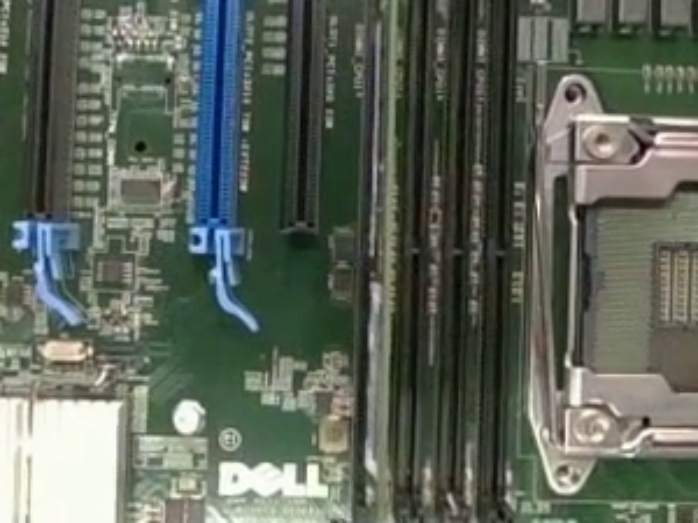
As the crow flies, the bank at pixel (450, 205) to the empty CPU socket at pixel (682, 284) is 6.1 cm.
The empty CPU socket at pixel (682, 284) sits 22.8 cm from the camera.
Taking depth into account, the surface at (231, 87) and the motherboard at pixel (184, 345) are 6.4 cm apart.
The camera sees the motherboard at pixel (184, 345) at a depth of 22.6 cm.
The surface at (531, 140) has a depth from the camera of 22.7 cm.
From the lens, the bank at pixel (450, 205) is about 22.7 cm away.
